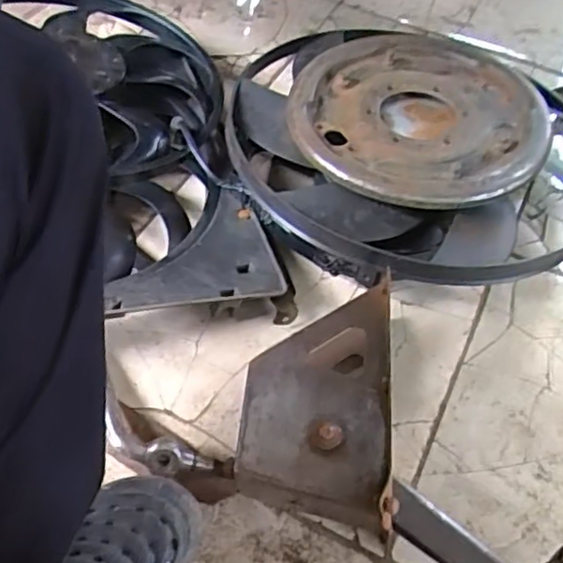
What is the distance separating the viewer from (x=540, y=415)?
634mm

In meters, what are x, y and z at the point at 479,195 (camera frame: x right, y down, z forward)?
(0.193, -0.084, 0.620)

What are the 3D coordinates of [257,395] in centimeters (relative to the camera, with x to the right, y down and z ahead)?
(-2.2, 10.4, 58.1)

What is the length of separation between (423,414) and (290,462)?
0.163m

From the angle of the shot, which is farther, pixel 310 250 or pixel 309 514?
pixel 310 250

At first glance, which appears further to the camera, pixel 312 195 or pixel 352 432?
pixel 312 195

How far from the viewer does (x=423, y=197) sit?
624 mm

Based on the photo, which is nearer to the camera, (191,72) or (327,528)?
(327,528)

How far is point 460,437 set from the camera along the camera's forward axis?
0.625 metres

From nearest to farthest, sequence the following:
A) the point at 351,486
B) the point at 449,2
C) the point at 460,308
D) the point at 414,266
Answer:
the point at 351,486, the point at 414,266, the point at 460,308, the point at 449,2

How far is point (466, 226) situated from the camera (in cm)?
64.2

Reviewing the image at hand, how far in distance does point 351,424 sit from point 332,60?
0.422 metres

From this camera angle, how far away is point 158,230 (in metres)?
0.746

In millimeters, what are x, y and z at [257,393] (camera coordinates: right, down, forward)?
(-22, 102, 582)

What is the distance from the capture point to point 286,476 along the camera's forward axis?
541mm

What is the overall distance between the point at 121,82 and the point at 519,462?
1.959 ft

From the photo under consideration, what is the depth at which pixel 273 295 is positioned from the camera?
0.657 metres

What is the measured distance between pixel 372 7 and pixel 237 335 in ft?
1.875

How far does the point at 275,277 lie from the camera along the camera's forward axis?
26.69 inches

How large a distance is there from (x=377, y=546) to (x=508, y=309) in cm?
29.2

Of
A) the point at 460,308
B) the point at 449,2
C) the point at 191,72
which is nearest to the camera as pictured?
the point at 460,308

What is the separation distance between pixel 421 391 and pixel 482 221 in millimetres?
184

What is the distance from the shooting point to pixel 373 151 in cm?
67.3
